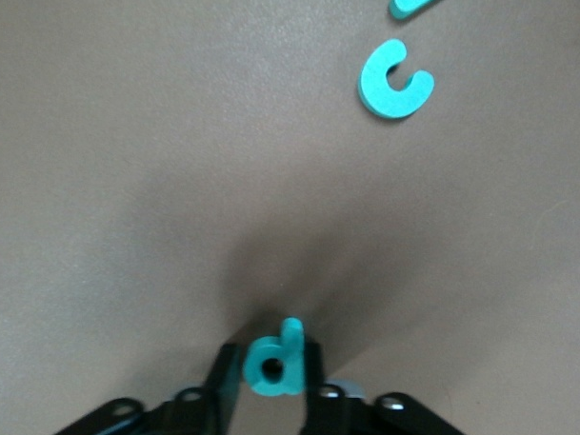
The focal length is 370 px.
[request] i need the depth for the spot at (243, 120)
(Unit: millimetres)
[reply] 135 millimetres
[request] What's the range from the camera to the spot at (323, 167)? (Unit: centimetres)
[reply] 13.8 centimetres
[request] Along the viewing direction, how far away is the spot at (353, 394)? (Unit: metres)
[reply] 0.157 metres
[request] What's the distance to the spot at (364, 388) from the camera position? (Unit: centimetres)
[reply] 15.8 centimetres
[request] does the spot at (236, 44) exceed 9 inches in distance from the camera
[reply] No
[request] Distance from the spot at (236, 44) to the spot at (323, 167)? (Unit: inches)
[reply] 2.1 inches
